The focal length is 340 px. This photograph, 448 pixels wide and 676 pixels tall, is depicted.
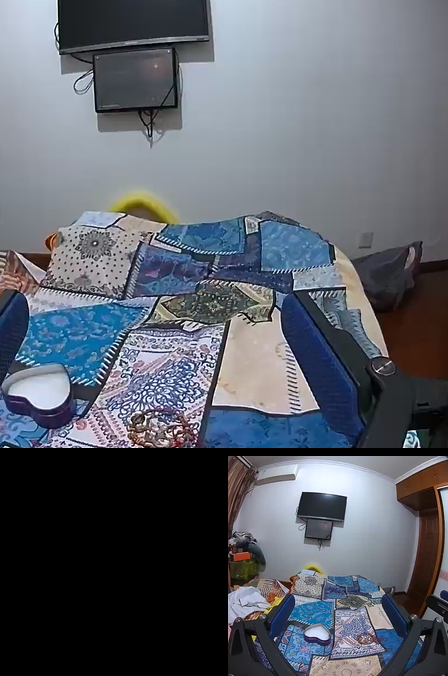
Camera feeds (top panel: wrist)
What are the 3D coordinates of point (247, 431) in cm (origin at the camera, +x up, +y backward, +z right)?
(-22.0, -31.8, 3.6)

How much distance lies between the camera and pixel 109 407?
34.2 cm

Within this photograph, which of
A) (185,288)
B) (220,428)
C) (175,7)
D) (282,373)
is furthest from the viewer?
(175,7)

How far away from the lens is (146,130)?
1.593m

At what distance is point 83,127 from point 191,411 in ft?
5.084

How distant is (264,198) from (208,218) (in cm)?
30.5

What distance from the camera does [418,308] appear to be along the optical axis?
64.21 inches

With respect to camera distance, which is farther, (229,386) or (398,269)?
(398,269)

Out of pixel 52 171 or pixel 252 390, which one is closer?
pixel 252 390

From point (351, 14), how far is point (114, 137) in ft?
4.650

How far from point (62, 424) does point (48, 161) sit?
156.6cm

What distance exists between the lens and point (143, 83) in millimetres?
1450

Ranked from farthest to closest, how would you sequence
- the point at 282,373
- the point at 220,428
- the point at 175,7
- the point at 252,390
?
the point at 175,7 → the point at 282,373 → the point at 252,390 → the point at 220,428

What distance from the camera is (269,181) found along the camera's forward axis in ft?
5.632

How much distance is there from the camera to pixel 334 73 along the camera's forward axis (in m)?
1.561

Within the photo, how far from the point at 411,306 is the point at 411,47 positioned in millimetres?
1395

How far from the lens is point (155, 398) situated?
1.188 feet

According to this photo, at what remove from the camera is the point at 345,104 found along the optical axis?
1.612 meters

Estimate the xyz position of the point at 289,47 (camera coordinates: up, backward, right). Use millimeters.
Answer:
(846, -1510, 358)

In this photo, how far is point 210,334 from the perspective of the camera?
491mm

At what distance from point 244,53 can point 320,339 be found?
1.641 m

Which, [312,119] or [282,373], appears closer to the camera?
[282,373]

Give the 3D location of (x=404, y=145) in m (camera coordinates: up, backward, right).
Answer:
(0.410, -1.697, 1.035)
